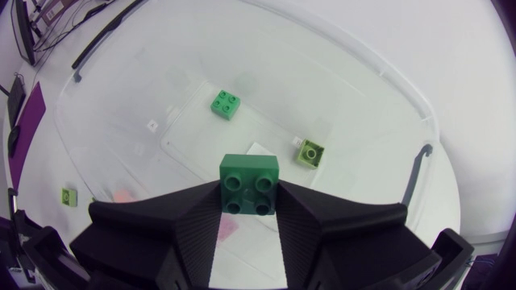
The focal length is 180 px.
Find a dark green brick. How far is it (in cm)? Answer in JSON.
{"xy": [251, 184], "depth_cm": 9.2}
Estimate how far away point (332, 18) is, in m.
0.313
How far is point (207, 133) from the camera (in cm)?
26.9
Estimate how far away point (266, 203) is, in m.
0.091
